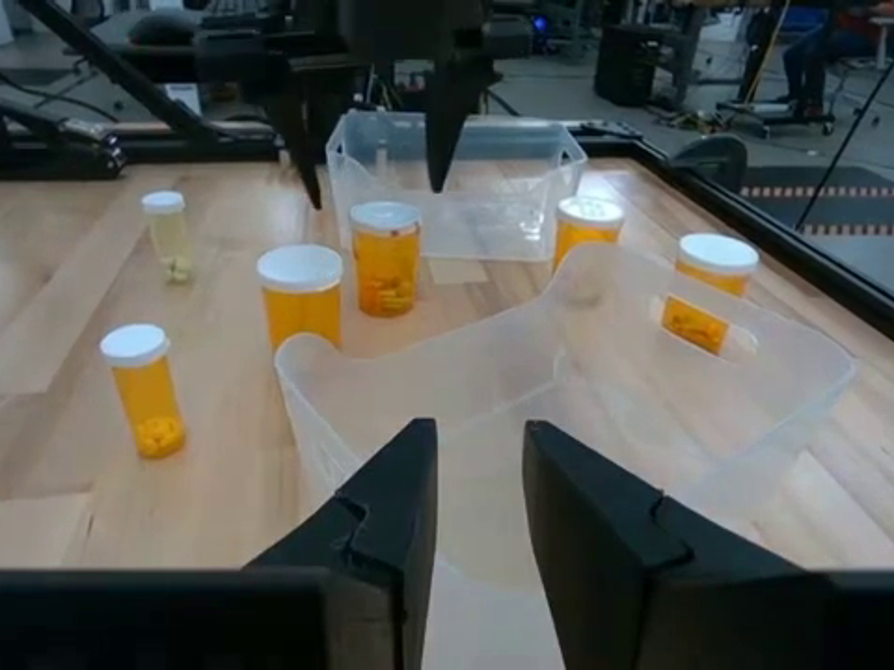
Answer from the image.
Which of the two gets the smaller horizontal pixel coordinate, the pale translucent white-capped bottle @ (162,203) or the white cap @ (298,268)?

The pale translucent white-capped bottle.

If this photo were cut into a left photo and a right photo, which one, left or right, would the white cap @ (298,268) mostly fit into?

Left.

To move the pale translucent white-capped bottle @ (162,203) off the picture by the shortest route, should it be slid left or right?

Left.

